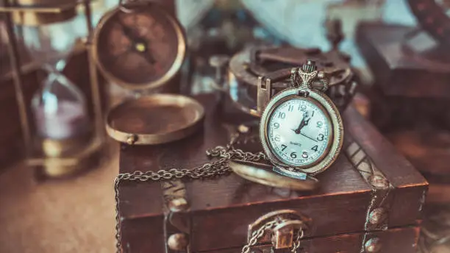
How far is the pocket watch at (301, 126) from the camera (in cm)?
41.2
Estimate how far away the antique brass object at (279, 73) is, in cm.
47.8
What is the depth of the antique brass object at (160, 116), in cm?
48.1
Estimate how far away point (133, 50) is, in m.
0.507
